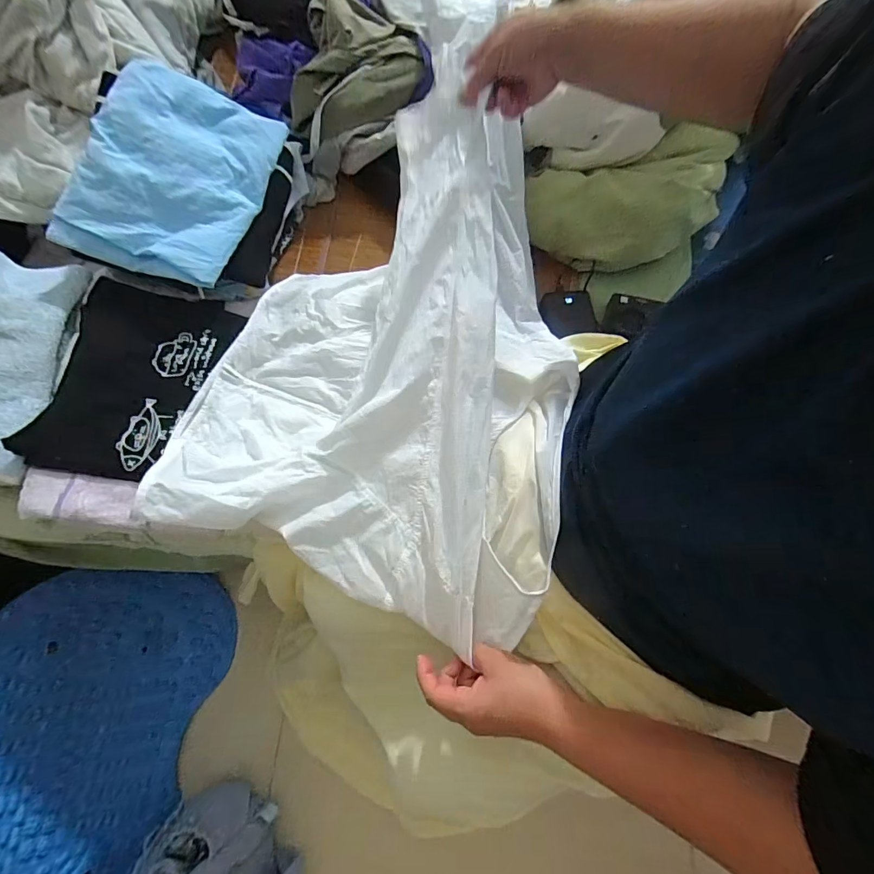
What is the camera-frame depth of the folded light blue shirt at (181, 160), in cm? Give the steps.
Edges: (202, 82), (123, 270)
Real size parallel to the image plane ≈ 26.1 cm
Size in pixels = √((202 − 123)² + (270 − 82)²) = 204 px
Focal length ≈ 430 px
Distance = focal length × real size ÷ size in pixels = 430 × 26.1 ÷ 204 = 55.0 cm
